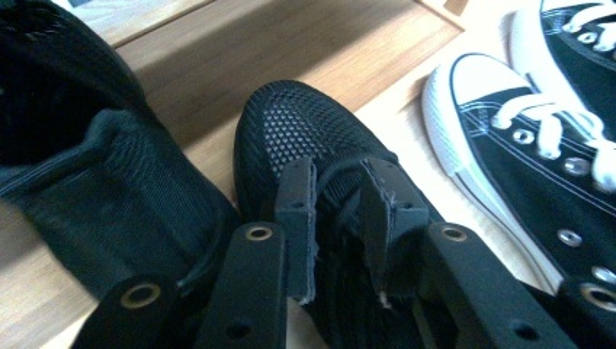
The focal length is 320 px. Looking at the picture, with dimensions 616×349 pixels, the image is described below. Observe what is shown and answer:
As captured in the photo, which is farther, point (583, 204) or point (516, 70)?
point (516, 70)

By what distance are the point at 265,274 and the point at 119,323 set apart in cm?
2.5

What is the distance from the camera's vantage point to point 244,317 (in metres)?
0.051

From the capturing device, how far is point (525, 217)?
0.619 feet

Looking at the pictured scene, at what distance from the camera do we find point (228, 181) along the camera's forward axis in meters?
0.223

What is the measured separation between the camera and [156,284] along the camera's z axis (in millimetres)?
60

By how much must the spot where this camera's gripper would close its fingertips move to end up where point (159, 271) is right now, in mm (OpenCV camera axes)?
(-72, 33, 18)

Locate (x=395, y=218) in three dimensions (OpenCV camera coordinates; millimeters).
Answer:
(22, 11, 78)

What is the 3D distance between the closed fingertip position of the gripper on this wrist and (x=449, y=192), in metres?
0.148

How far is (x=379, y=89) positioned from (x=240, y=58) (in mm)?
125

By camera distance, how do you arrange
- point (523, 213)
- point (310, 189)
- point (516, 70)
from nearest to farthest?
1. point (310, 189)
2. point (523, 213)
3. point (516, 70)

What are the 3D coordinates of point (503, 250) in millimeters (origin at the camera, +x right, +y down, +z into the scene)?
(132, 51, 211)

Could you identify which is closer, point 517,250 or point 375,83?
point 517,250

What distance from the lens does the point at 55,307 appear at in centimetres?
18.3

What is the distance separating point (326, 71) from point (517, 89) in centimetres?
14.5

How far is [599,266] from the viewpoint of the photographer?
0.529 ft

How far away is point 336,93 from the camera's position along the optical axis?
0.264 metres

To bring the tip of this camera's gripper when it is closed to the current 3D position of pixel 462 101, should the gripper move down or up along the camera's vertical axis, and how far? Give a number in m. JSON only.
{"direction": "up", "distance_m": 0.059}

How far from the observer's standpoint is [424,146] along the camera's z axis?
24.6cm

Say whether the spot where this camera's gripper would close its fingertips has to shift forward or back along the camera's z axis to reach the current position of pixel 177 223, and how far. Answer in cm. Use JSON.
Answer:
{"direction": "forward", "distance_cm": 1.9}

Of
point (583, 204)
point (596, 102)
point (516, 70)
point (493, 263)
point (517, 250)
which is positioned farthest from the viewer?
point (516, 70)

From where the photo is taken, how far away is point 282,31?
0.294 m

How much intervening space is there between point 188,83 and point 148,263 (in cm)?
18.0

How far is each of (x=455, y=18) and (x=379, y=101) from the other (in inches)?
5.25

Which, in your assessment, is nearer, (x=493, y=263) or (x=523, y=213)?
(x=493, y=263)

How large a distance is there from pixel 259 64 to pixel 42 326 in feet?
0.763

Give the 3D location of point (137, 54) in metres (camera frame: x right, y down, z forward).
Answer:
(-0.150, -0.106, 0.275)
